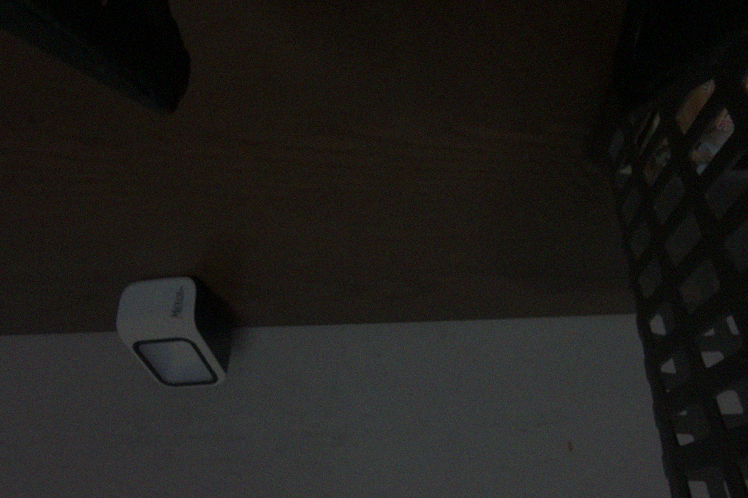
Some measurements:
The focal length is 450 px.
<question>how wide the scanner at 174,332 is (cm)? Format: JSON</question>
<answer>{"estimate_cm": 12.3}</answer>
